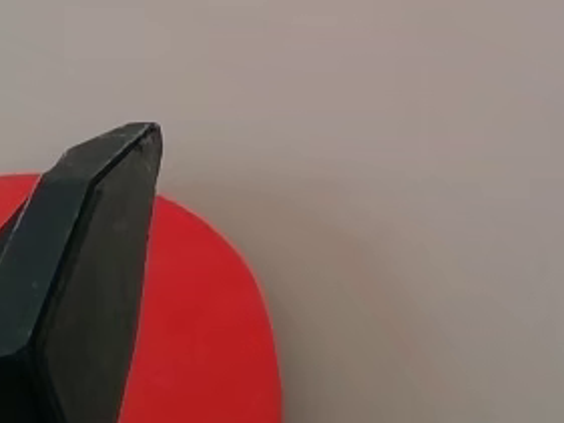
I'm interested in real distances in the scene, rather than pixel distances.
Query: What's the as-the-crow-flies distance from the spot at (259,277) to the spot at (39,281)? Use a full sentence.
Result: The distance separating the spot at (259,277) and the spot at (39,281) is roughly 16.4 cm.
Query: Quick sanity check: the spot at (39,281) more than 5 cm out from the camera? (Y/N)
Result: Y
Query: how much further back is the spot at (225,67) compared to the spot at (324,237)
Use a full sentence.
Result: The spot at (225,67) is farther from the camera than the spot at (324,237) by 7.2 cm.
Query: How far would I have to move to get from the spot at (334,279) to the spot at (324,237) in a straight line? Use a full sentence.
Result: A straight line from the spot at (334,279) to the spot at (324,237) would be 1.7 cm long.
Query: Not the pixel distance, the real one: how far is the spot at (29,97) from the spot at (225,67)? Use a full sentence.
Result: The real-world distance between the spot at (29,97) and the spot at (225,67) is approximately 8.0 cm.
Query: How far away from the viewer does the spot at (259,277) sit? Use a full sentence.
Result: The range from the camera to the spot at (259,277) is 24.8 cm.
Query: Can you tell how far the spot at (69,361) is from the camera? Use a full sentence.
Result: The spot at (69,361) has a depth from the camera of 8.8 cm.
